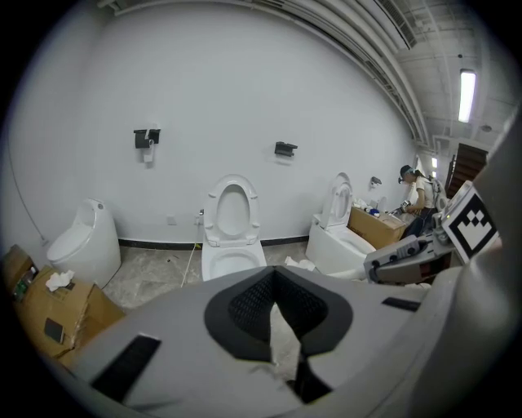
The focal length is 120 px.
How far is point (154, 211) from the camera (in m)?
0.83
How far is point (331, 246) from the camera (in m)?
0.96
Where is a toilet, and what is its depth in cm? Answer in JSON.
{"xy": [232, 255], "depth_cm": 75.3}
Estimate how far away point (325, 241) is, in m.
1.02
